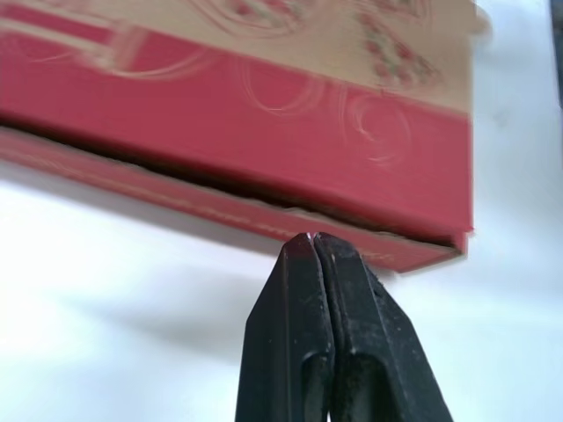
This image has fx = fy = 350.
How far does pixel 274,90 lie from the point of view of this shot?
Pixel 274,90 sits about 13.0cm away.

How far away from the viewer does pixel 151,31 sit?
I'd estimate 13.3cm.

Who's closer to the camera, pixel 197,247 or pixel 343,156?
It looks like pixel 343,156 is nearer.

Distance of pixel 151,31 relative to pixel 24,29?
They're about 4.4cm apart.

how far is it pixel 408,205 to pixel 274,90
Best guess: 6.4cm.

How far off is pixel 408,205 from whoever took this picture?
Somewhere near 12.0cm.

